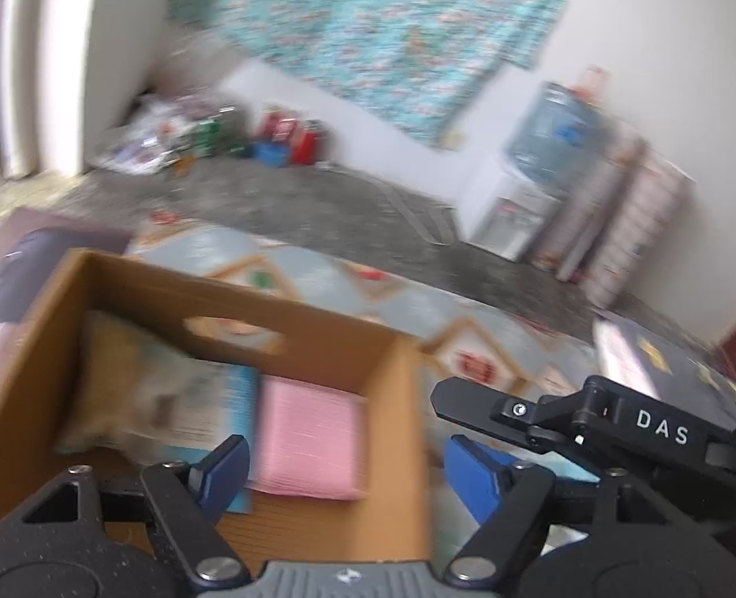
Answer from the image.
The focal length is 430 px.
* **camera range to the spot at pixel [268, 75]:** 1.6 m
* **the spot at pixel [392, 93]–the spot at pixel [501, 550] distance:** 1.8 m
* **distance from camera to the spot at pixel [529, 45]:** 1.4 m
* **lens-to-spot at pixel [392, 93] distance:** 1.6 m
